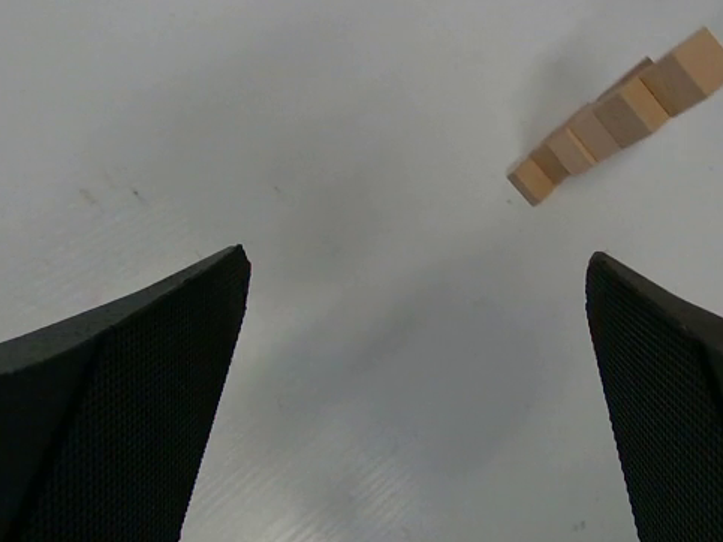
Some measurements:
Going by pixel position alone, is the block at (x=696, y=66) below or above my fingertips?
above
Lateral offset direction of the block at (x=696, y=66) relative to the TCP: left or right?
right
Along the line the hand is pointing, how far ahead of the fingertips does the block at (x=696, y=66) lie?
around 6.5 inches
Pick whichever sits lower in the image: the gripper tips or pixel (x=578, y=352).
pixel (x=578, y=352)
